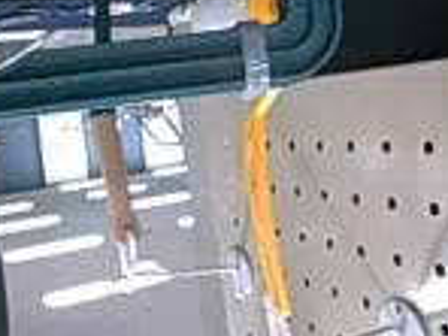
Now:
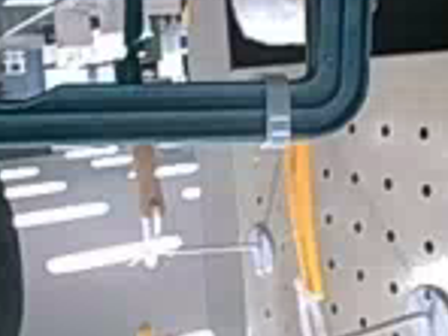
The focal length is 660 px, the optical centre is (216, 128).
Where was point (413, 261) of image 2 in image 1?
[383, 275]
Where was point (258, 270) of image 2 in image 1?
[238, 293]
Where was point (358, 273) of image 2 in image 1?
[332, 290]
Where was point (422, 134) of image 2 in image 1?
[385, 148]
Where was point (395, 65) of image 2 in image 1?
[355, 81]
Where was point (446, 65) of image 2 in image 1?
[403, 78]
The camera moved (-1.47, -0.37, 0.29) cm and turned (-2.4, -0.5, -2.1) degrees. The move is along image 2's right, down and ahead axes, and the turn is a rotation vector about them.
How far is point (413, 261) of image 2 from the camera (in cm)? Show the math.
Match in image 1: (383, 275)
Lens distortion: small
Corrected for the turn = (383, 275) rotated by (2.4, 0.5, 2.1) degrees = (383, 253)
Shift in x = 383 - 413 = -30 px
Pixels from centre = 383 - 216 = 167 px
Depth = (focal length * move right - pixels from centre * move ahead) / shift = (660 * (-1.47) - 167 * 0.29) / (-30) = (-970.2 - 48.43) / (-30) = -1018.63 / (-30) = 34.0 cm
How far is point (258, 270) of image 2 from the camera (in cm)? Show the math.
Match in image 1: (238, 293)
Lens distortion: small
Corrected for the turn = (238, 293) rotated by (2.4, 0.5, 2.1) degrees = (238, 265)
Shift in x = 238 - 258 = -20 px
Pixels from centre = 238 - 216 = 22 px
Depth = (focal length * move right - pixels from centre * move ahead) / shift = (660 * (-1.47) - 22 * 0.29) / (-20) = (-970.2 - 6.38) / (-20) = -976.58 / (-20) = 48.8 cm
